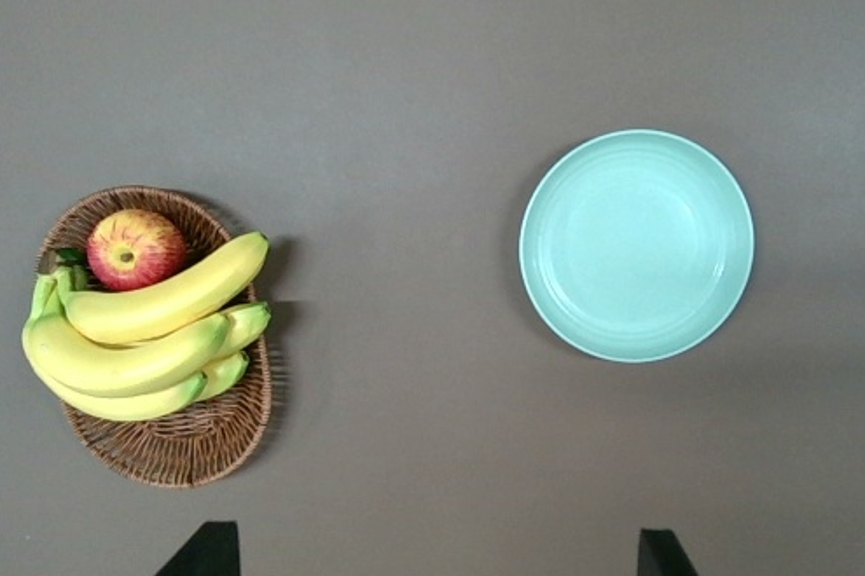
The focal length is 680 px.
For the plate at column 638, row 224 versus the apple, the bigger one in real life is the plate.
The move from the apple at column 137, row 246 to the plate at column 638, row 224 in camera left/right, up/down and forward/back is 421 millimetres right, 23 millimetres up and 40 millimetres forward.
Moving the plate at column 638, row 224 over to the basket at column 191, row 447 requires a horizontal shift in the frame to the left.
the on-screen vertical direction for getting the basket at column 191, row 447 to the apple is up
